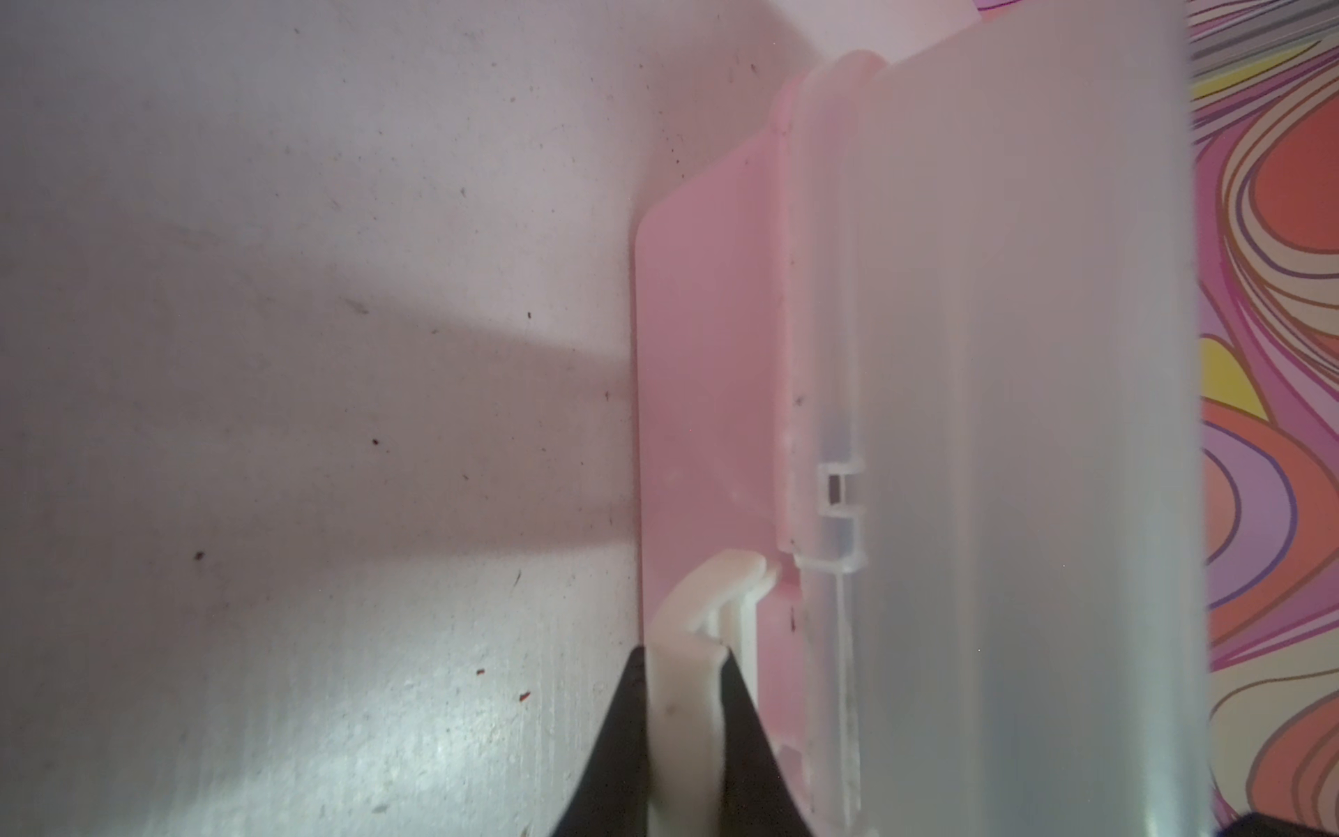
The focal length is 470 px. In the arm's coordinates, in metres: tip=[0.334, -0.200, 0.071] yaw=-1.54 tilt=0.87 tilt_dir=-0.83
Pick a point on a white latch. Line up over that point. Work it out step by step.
White latch: at (684, 696)
Spot straight below the gripper: (532, 606)
Gap right in the picture ≈ -0.013 m (as if seen from straight overhead; perspective puts the point's pixel right of the landing spot)
Gap up in the picture ≈ 0.008 m (as if seen from straight overhead; perspective puts the point's pixel below the landing spot)
Picture right, in the arm's axes = (cos(yaw), sin(yaw)) = (cos(-1.54), sin(-1.54)) = (0.031, -1.000)
Picture up, in the arm's axes = (-sin(yaw), cos(yaw)) = (1.000, 0.031)
Move = gap right × picture right + gap up × picture up = -0.013 × (0.031, -1.000) + 0.008 × (1.000, 0.031) = (0.008, 0.013) m
New position = tip + move = (0.334, -0.200) + (0.008, 0.013) = (0.342, -0.187) m
Distance to move = √(0.008² + 0.013²) = 0.015 m
Lined up already (within 0.02 m)? 0.015 < 0.02, so yes
